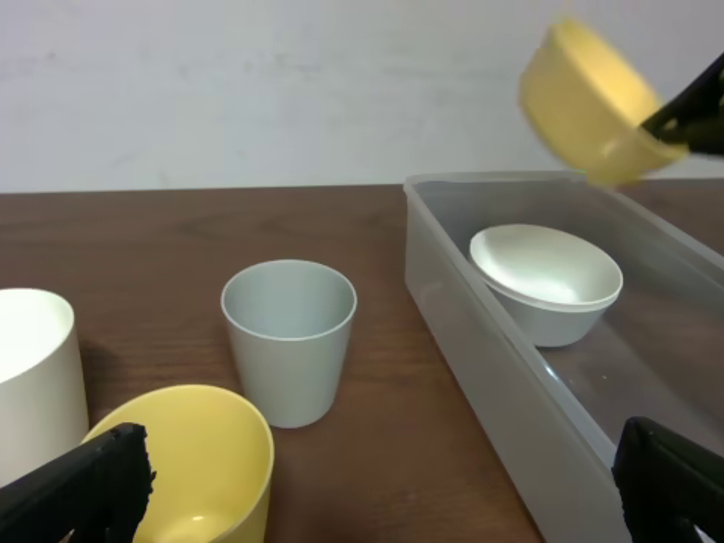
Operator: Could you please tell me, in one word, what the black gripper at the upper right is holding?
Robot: Bowl
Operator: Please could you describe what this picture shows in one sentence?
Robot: Several white, grey and yellow cups and bowls are on or above a brown wooden surface beside a grey plastic bin, with black gripper parts visible at the edges and a pale wall behind.
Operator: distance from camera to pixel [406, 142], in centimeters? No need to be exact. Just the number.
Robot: 61
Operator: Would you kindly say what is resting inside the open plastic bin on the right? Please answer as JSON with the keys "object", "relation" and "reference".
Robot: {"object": "white bowl", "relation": "in", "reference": "grey plastic bin"}
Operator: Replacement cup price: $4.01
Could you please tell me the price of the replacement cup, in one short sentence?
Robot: The replacement cup costs $4.01.
